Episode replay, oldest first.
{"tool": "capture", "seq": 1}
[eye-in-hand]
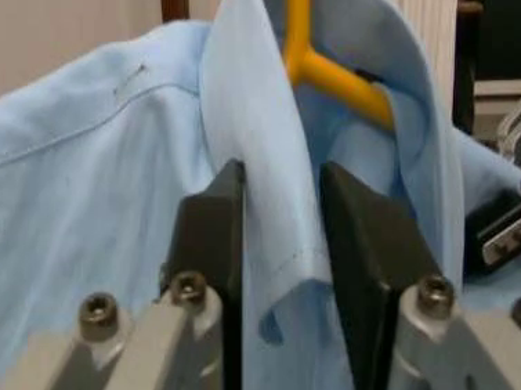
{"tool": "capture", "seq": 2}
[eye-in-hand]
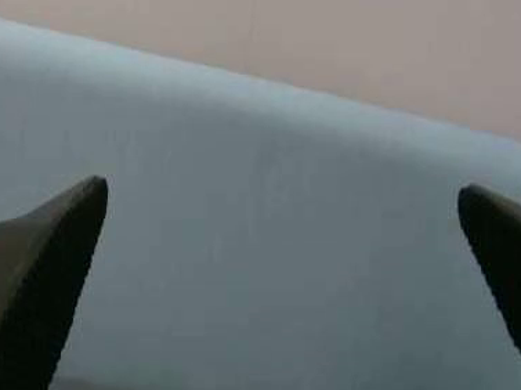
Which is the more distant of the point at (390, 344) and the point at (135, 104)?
the point at (390, 344)
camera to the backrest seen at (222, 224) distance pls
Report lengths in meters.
approx. 0.345 meters
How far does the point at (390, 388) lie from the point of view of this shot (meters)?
approx. 0.391 meters
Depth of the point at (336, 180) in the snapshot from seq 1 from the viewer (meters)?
approx. 0.129 meters
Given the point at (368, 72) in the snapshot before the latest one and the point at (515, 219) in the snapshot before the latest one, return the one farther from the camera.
the point at (515, 219) in the snapshot before the latest one
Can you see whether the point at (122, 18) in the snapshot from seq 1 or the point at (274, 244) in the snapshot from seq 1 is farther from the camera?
the point at (122, 18) in the snapshot from seq 1
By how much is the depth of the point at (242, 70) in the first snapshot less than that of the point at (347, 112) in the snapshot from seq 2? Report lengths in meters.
0.201 meters
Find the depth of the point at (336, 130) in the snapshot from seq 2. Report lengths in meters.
approx. 0.344 meters
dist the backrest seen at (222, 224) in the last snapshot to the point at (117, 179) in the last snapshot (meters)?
approx. 0.083 meters
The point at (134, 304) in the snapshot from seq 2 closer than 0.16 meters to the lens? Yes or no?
no
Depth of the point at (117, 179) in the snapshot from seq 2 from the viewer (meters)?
approx. 0.330 meters
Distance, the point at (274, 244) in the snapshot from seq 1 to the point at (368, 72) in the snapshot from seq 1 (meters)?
approx. 0.088 meters
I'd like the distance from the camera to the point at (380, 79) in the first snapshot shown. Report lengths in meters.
approx. 0.191 meters
